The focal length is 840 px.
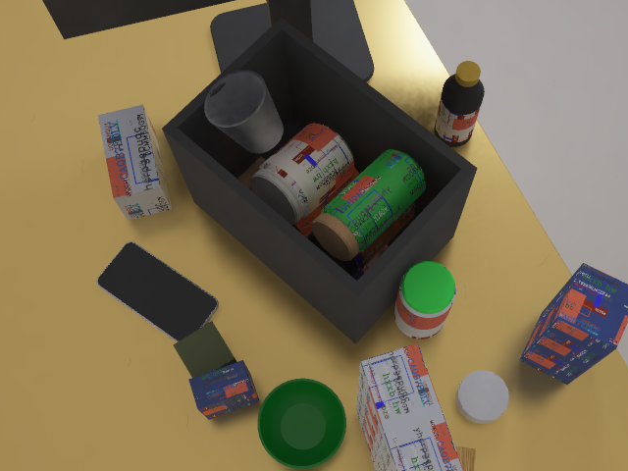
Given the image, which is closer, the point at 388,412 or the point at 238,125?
the point at 388,412

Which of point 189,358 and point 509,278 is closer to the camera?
point 189,358

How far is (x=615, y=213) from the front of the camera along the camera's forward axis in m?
1.785

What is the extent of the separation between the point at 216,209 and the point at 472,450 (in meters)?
0.441

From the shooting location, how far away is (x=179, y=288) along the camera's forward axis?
111.9 cm

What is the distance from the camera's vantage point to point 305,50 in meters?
1.000

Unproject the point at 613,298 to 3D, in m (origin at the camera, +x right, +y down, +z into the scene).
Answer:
(0.318, 0.067, 0.890)

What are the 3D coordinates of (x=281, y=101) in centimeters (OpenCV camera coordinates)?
(-4.5, -18.2, 114.2)

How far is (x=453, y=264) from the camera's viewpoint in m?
1.126

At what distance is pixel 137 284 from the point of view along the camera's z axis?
112.3 cm

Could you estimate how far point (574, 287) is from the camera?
2.938 feet

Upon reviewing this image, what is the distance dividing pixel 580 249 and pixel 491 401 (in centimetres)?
82.0

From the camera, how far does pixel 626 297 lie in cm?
88.9

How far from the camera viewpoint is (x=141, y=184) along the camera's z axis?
1.095m

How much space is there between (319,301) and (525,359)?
27.1 centimetres

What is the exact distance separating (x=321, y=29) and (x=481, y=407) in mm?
594
